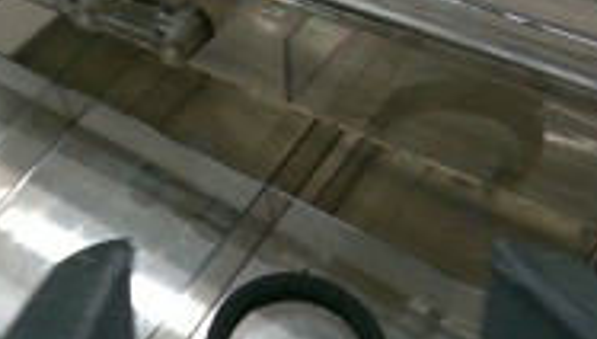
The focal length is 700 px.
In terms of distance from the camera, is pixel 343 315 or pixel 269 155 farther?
pixel 269 155

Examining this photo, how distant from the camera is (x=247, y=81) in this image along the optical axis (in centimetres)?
15.8

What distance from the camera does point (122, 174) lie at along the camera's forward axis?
240 millimetres

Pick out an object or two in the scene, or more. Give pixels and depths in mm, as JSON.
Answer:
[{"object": "pulled-out bottom drawer", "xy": [55, 219], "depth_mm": 229}]

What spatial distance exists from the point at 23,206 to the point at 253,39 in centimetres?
12.7

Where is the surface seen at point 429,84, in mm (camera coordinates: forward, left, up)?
(130, -23, 15)

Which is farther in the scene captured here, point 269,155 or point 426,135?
point 269,155

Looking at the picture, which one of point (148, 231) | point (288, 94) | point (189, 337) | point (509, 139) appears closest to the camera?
point (509, 139)

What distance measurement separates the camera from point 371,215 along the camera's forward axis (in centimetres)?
22.4

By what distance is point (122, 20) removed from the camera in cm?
15.4

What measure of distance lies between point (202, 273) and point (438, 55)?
11.7 cm

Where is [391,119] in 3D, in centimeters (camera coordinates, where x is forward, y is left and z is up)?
(14.3, -1.8, 1.0)

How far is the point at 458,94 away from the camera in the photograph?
128 mm

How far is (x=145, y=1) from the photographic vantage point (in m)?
0.15

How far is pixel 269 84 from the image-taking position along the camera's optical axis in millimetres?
155

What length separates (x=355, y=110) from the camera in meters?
0.15

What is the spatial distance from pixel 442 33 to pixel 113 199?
14.6 cm

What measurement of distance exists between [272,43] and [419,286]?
0.316ft
